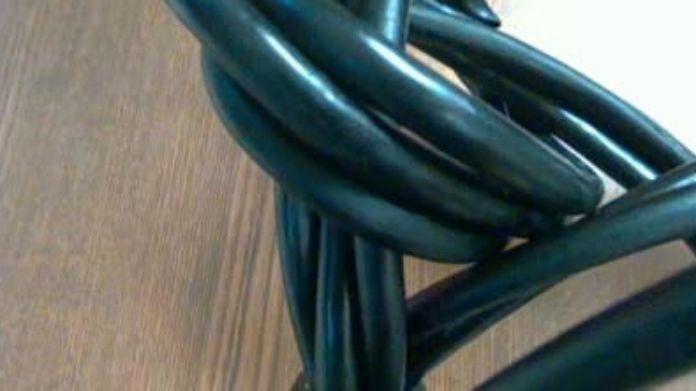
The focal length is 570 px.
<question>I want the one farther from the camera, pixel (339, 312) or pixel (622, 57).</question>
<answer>pixel (622, 57)</answer>
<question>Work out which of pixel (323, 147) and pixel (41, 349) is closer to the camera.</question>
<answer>pixel (323, 147)</answer>
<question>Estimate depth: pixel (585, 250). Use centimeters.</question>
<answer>7.4</answer>
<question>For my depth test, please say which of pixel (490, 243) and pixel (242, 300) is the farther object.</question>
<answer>pixel (242, 300)</answer>
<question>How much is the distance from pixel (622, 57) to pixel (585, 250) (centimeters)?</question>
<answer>28.1</answer>
